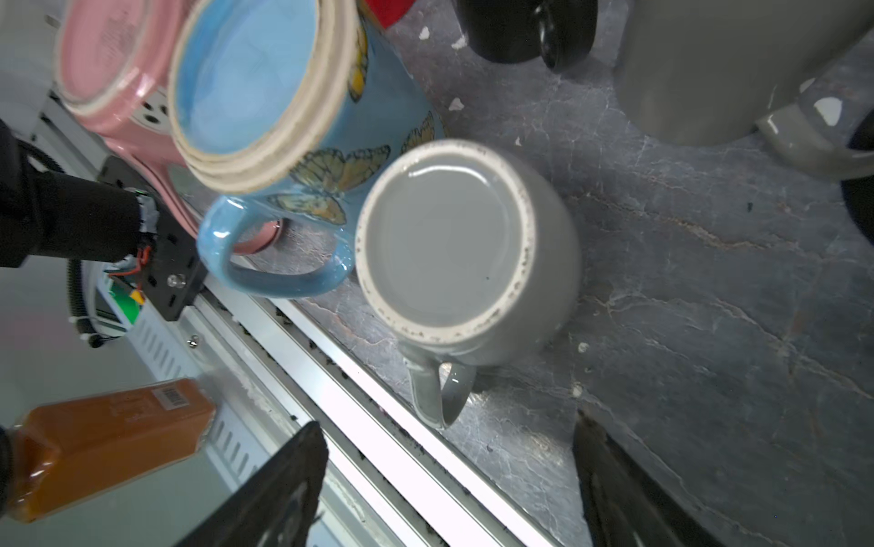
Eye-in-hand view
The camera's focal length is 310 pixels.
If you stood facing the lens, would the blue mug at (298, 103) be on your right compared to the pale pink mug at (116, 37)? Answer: no
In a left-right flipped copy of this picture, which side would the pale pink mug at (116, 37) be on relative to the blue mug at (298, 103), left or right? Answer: right
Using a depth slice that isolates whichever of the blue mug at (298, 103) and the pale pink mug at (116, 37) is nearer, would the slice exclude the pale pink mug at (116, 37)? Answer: yes
